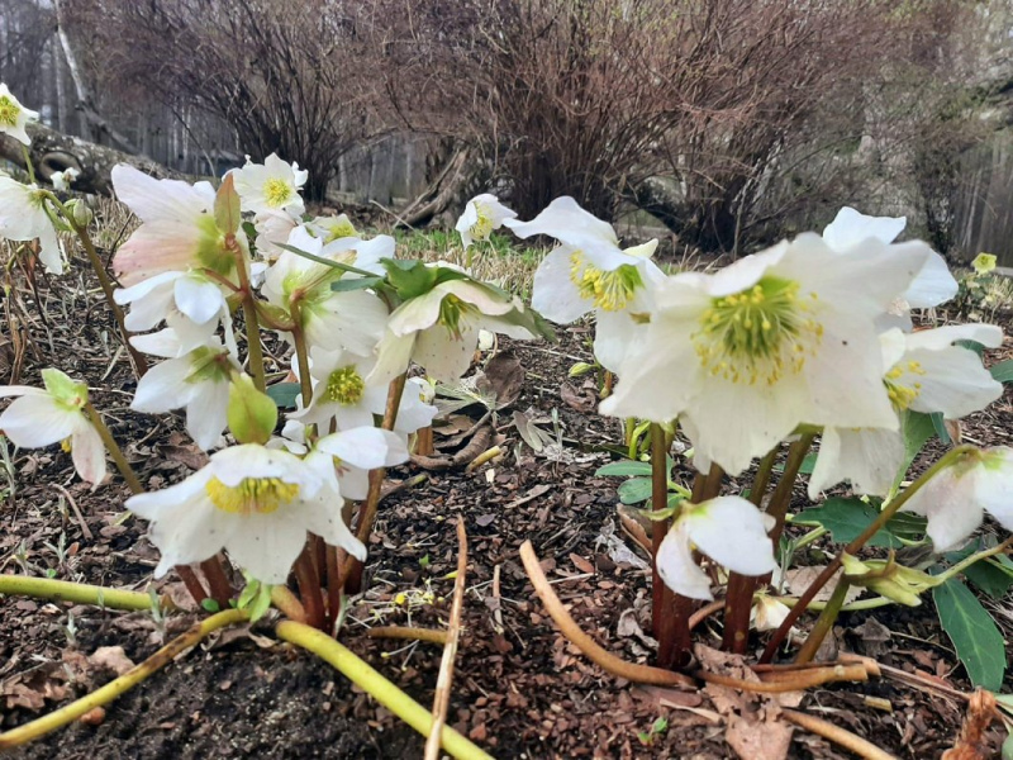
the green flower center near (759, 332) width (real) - 3.0 cm
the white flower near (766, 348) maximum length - 8.0 cm
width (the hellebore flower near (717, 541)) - 2.9 cm
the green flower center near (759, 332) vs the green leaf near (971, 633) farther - the green leaf
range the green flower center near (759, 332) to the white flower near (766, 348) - 0.5 cm
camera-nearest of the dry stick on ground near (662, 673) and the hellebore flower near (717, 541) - the hellebore flower
